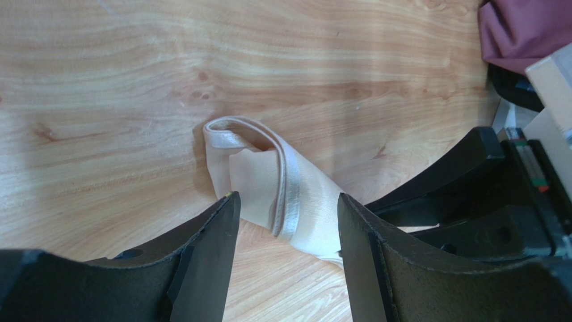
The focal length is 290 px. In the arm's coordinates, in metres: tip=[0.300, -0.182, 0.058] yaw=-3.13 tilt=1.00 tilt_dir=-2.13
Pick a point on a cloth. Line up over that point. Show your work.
Cloth: at (257, 167)
Where the gripper would land: (280, 198)
Offset right in the image ≈ -0.008 m
Offset up in the image ≈ 0.016 m
Image right, in the arm's axes = (cos(yaw), sin(yaw)) = (cos(-3.13), sin(-3.13)) = (-1.000, -0.012)
Image up, in the arm's axes = (-sin(yaw), cos(yaw)) = (0.012, -1.000)
Move = offset right × image right + offset up × image up = -0.008 × (-1.000, -0.012) + 0.016 × (0.012, -1.000) = (0.008, -0.016) m
New position = tip + move = (0.300, -0.182) + (0.008, -0.016) = (0.308, -0.198) m
Length of the move = √(0.008² + (-0.016)²) = 0.018 m
Lined up already (within 0.02 m)? 0.018 < 0.02, so yes
